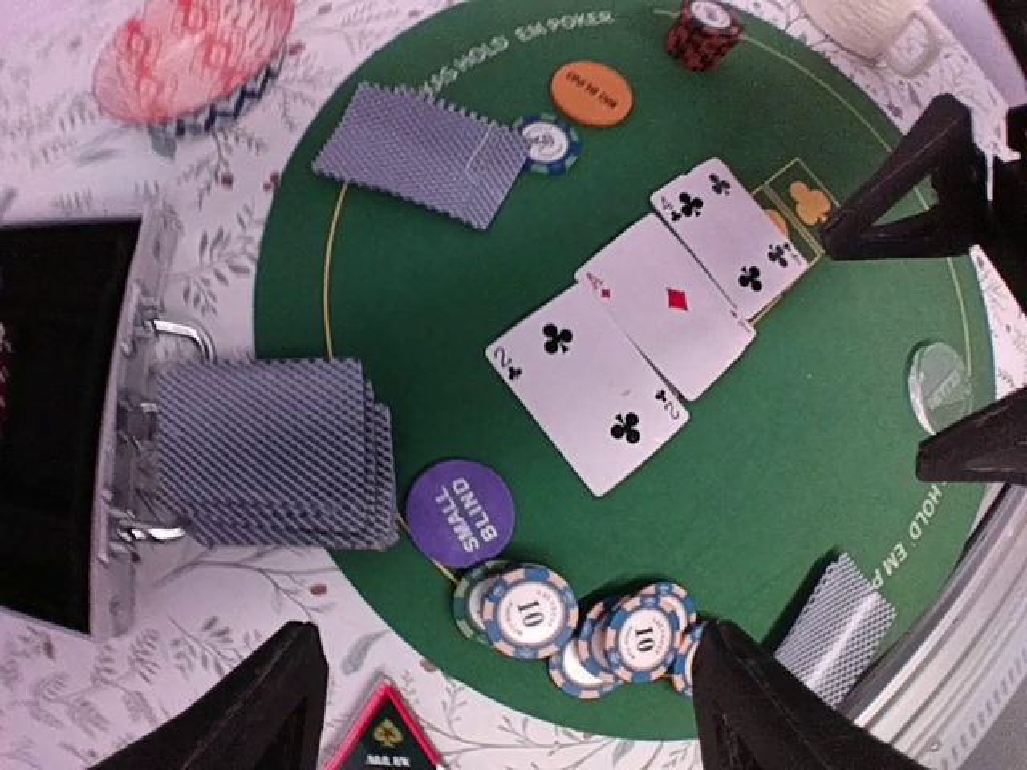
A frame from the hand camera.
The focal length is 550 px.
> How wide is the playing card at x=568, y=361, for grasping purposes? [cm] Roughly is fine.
6
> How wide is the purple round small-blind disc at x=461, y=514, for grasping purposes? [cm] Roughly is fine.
5
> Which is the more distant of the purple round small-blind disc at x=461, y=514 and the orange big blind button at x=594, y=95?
orange big blind button
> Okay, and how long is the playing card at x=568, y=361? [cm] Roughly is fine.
9
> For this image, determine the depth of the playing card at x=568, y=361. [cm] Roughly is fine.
25
